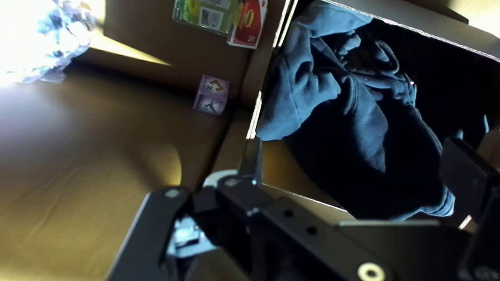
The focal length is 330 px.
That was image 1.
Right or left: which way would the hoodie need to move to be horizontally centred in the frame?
left
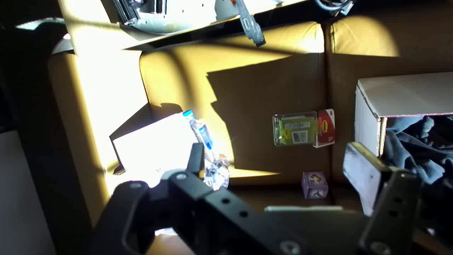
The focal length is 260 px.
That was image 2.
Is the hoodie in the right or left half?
right
